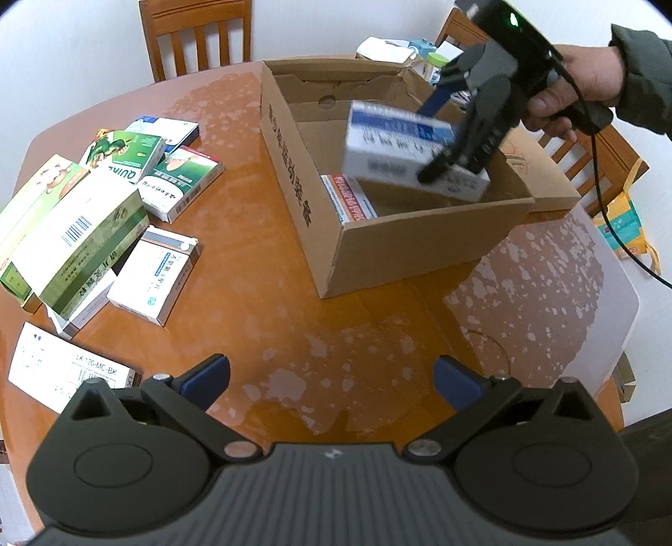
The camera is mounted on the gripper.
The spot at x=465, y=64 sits 20.6 cm from the camera.
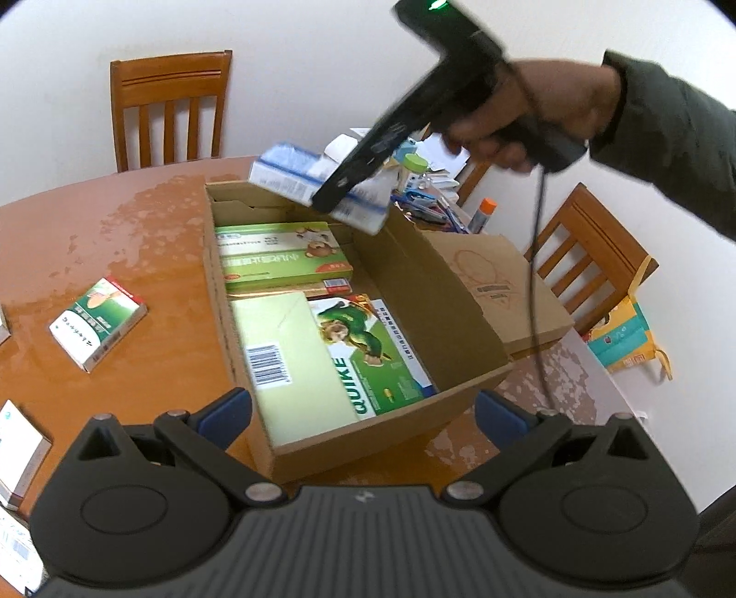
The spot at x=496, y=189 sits 121.9 cm from the camera.
